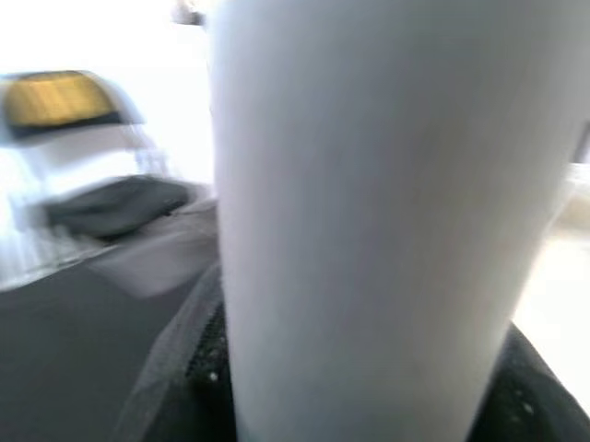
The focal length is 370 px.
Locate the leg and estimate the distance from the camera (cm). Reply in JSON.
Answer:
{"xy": [369, 184], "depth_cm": 4.7}

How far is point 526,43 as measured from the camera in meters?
0.040

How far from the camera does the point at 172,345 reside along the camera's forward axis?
0.200 ft

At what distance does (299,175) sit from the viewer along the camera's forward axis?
0.047 meters

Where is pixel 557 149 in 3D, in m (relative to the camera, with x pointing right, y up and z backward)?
(0.033, 0.008, -0.047)

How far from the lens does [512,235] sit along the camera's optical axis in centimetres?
5.1

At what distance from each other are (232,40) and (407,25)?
0.021 meters

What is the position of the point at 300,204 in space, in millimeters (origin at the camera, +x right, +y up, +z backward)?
(1, 2, -49)

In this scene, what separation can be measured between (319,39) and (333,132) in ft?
0.033

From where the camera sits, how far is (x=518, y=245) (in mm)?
52

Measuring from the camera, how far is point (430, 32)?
38mm

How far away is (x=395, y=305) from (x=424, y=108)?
28mm

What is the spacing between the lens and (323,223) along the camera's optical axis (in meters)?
0.050

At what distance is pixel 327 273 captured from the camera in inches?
2.07
